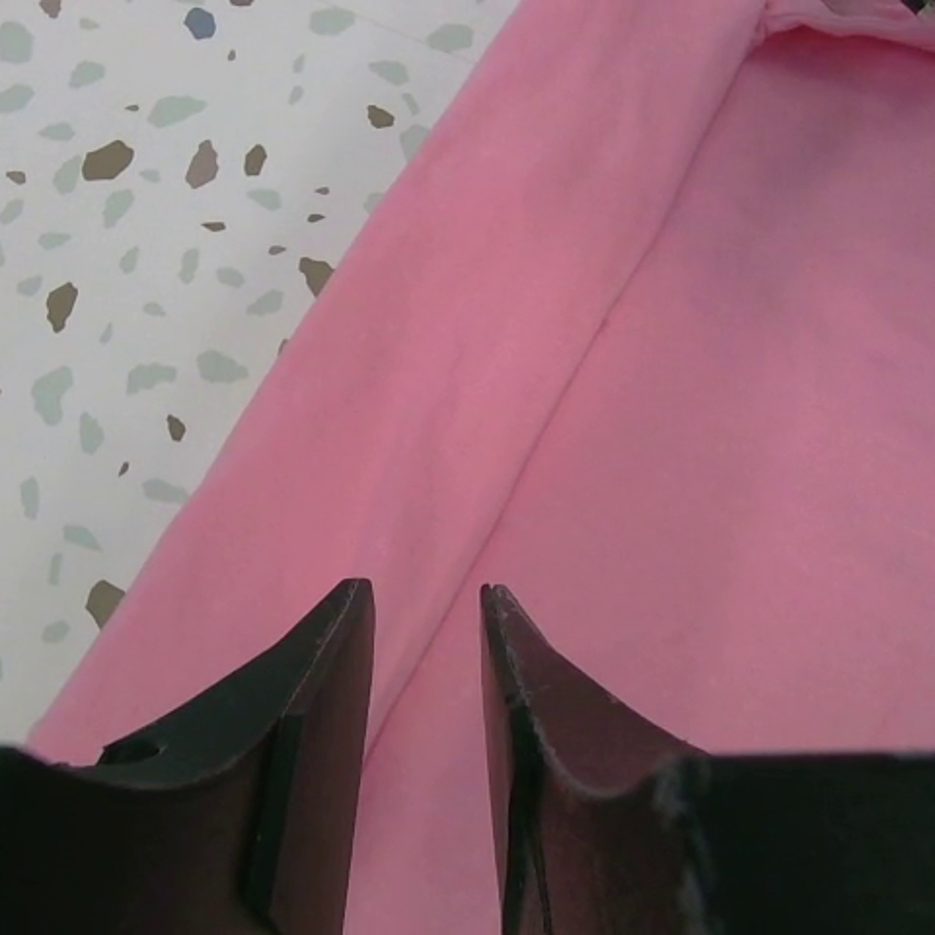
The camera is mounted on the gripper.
1. How far laterally do the gripper fingers have to travel to be aligned with the pink cloth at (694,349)?
It's 9.4cm to the right.
2. How far must the end effector move forward until its tips are level with the pink cloth?
14.1cm from the fingertips.
